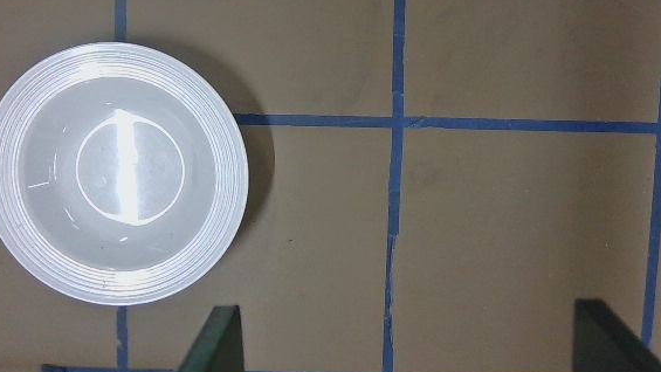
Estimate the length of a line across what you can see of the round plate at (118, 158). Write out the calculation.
Real size ~ 22.4 cm
Opposite edges: (117, 43), (117, 304)
Size in pixels = 304 - 43 = 261 px
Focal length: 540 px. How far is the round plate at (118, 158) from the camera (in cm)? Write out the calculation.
Distance = focal length * real size / size in pixels = 540 * 22.4 / 261 = 46.3 cm
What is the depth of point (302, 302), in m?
0.503
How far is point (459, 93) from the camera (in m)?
0.487
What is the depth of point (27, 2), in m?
0.476
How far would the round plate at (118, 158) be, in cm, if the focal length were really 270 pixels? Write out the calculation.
Distance = focal length * real size / size in pixels = 270 * 22.4 / 261 = 23.2 cm
